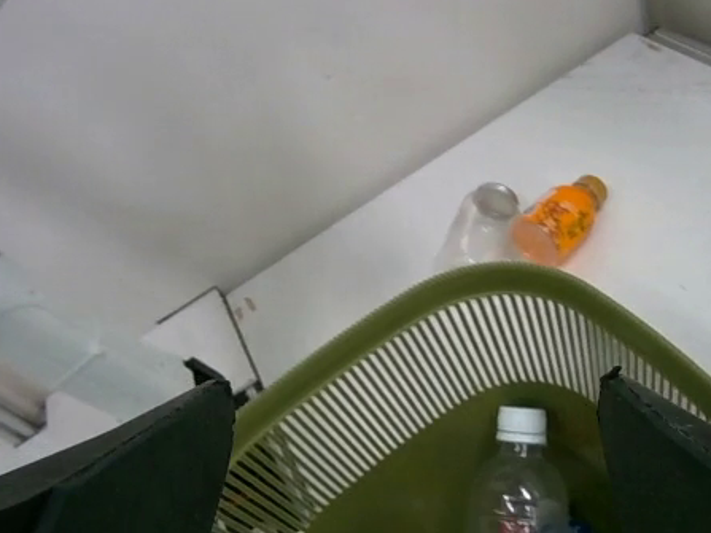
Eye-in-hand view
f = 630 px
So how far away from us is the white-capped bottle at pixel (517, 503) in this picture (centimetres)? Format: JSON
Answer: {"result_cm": 37.6}
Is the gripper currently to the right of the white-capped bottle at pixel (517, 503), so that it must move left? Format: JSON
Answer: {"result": false}
